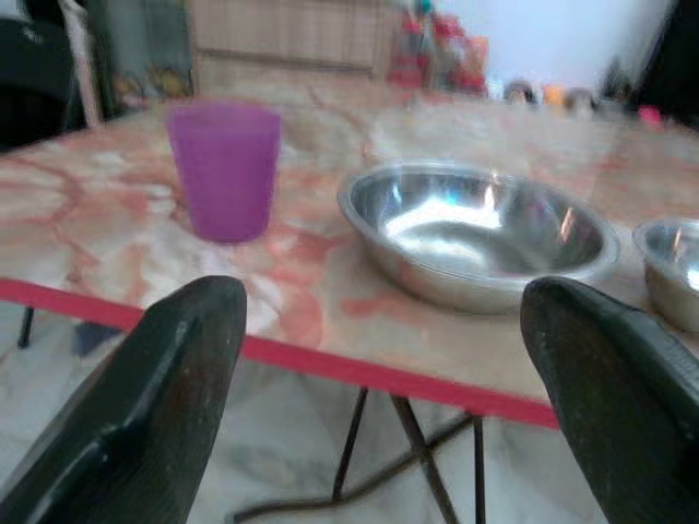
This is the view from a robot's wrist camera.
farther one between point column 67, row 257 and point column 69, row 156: point column 69, row 156
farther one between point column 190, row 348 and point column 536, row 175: point column 536, row 175
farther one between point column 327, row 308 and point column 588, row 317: point column 327, row 308
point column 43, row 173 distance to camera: 381 mm
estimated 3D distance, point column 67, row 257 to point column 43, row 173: 149 mm
